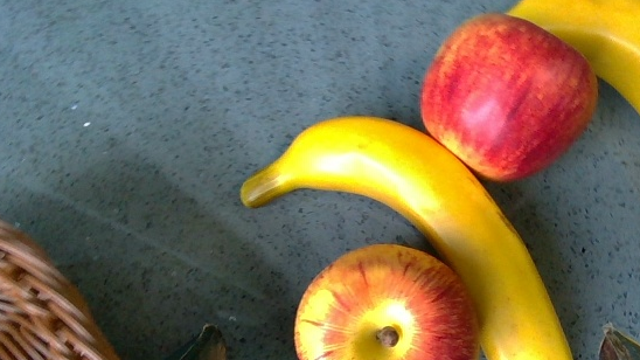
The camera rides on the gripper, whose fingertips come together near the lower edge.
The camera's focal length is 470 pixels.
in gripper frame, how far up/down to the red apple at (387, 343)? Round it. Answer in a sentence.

For the arm to point straight at the red apple at (387, 343), its up/down shift in the gripper's own frame is 0.05 m down.

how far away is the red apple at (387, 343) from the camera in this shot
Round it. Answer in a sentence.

The depth of the red apple at (387, 343) is 0.17 m.

